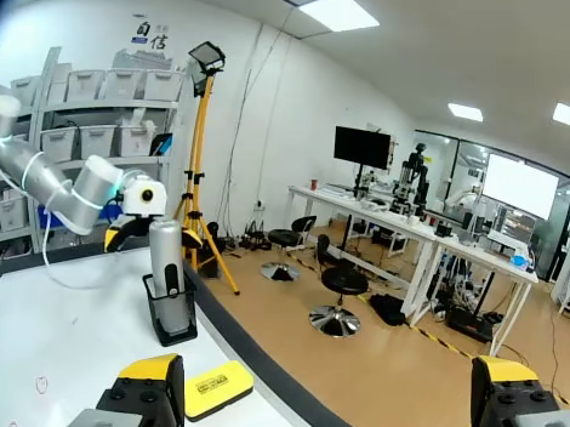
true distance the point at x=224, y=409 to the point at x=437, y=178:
591 centimeters
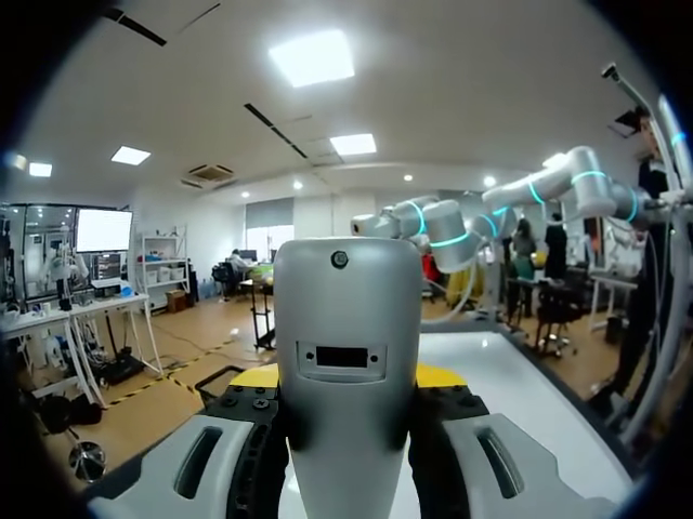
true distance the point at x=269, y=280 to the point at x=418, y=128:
259 centimeters
